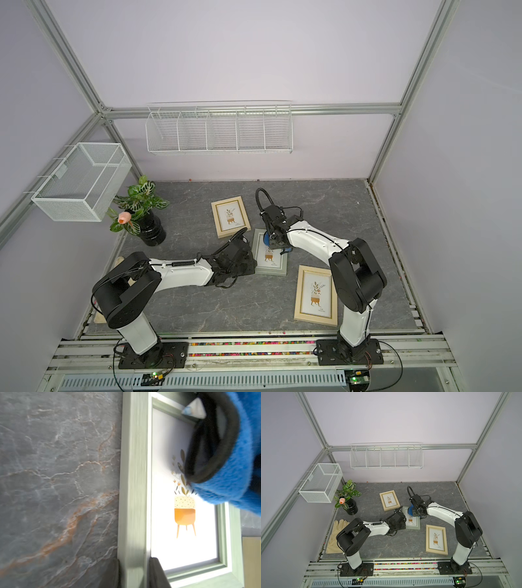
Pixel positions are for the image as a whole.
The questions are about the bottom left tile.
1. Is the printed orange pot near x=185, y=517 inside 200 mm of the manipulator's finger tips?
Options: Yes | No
Yes
